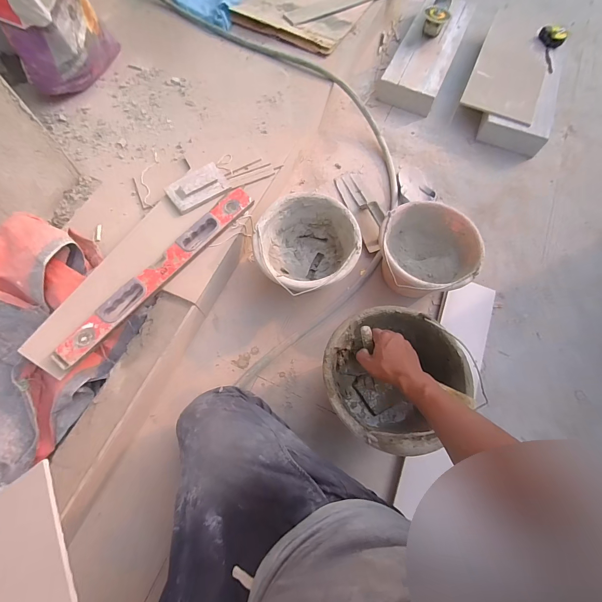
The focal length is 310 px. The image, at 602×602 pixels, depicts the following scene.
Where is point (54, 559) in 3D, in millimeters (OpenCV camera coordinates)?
(-311, 326, 393)

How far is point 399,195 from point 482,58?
0.593 meters

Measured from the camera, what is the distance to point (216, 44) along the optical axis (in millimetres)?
1041

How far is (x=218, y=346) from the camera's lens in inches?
31.27

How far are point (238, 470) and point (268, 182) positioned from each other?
0.691 m

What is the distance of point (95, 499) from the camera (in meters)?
0.653

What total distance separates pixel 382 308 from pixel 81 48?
3.540 ft

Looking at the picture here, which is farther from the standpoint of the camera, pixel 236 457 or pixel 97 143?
pixel 97 143

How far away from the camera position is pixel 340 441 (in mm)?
717

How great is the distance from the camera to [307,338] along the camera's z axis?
2.615 feet

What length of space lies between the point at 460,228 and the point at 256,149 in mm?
583

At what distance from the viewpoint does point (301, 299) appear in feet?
2.685

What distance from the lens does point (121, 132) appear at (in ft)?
2.999

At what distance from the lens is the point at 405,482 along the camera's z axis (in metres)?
0.657

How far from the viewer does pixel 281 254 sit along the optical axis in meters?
0.808

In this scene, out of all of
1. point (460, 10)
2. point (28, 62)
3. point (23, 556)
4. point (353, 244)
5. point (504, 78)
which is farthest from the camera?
point (460, 10)

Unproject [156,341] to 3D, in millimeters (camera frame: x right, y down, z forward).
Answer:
(-340, 95, 735)

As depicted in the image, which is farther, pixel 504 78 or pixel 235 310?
pixel 504 78

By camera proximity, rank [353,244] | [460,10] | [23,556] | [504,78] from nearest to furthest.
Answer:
1. [23,556]
2. [353,244]
3. [504,78]
4. [460,10]

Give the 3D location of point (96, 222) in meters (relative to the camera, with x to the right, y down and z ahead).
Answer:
(-0.524, -0.202, 0.799)

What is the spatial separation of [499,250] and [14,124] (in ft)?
4.077

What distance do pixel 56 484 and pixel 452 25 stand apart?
1743 millimetres
